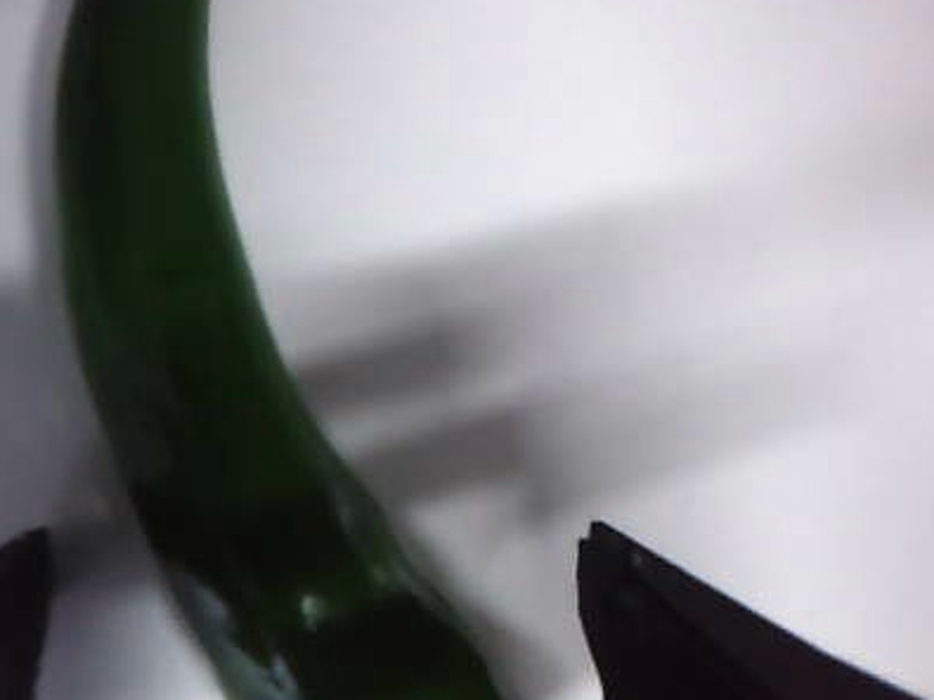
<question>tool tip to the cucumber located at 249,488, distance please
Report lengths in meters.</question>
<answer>0.019 m</answer>
